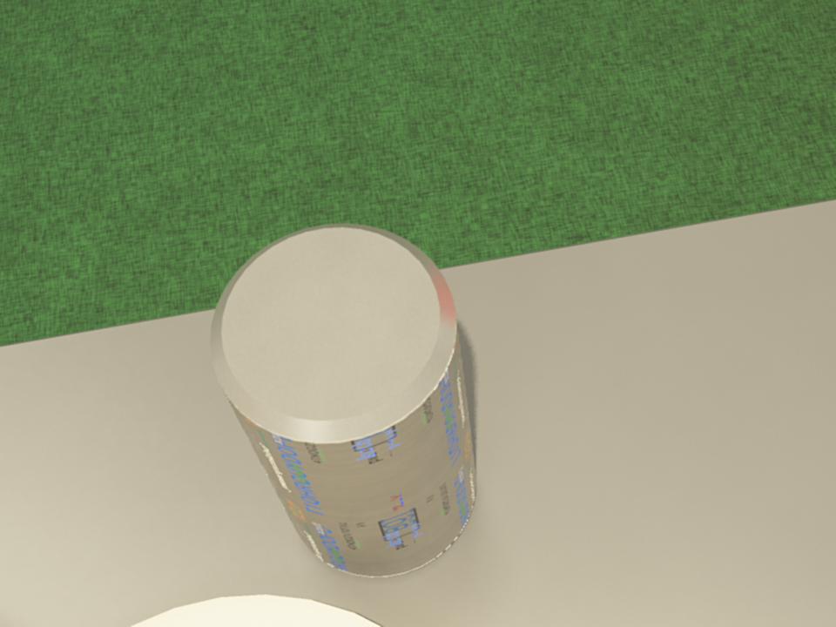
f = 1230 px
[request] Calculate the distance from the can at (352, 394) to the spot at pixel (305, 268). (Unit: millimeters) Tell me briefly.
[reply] Roughly 40 mm in a straight line.
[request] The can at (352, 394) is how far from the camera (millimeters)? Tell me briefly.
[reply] About 312 mm.
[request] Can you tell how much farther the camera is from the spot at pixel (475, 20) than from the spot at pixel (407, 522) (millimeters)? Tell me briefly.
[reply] The spot at pixel (475, 20) sits 1031 mm further back.
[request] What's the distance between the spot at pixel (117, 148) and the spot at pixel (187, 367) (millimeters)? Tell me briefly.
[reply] Just about 952 mm.
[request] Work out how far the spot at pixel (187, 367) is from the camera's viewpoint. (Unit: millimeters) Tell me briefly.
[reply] Roughly 459 mm from the viewpoint.
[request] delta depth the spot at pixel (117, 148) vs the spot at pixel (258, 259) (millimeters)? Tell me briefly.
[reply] Depth difference is 1023 mm.
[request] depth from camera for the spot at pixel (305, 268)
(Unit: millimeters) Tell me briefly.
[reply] 331 mm.
